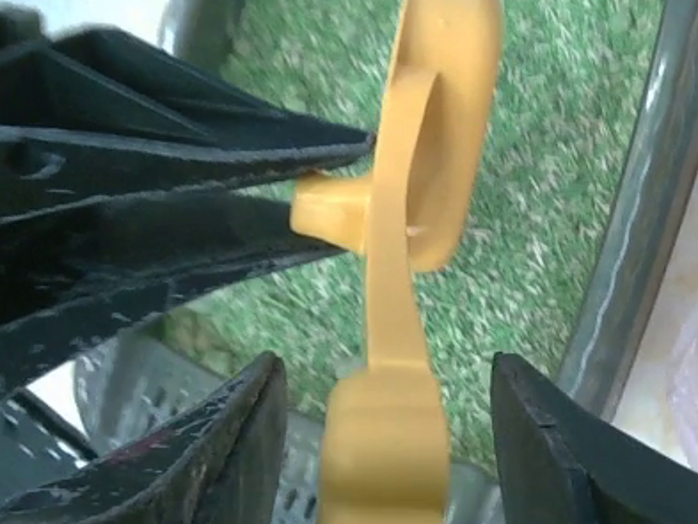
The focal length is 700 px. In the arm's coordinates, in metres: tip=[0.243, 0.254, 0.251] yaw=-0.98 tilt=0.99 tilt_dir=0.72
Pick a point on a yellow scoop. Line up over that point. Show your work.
Yellow scoop: pixel (396, 215)
Going straight down, the gripper lands at: (392, 364)
Gap right in the image ≈ -0.001 m
Gap up in the image ≈ 0.033 m
Image right, in the arm's axes = (cos(yaw), sin(yaw)) = (cos(-0.98), sin(-0.98)) = (0.557, -0.830)
Image up, in the arm's axes = (-sin(yaw), cos(yaw)) = (0.830, 0.557)
Move = gap right × image right + gap up × image up = -0.001 × (0.557, -0.830) + 0.033 × (0.830, 0.557) = (0.027, 0.019) m
New position = tip + move = (0.243, 0.254) + (0.027, 0.019) = (0.270, 0.273) m
Length of the move = √(0.027² + 0.019²) = 0.033 m
Already lined up (within 0.02 m)? 0.033 ≥ 0.02, so no
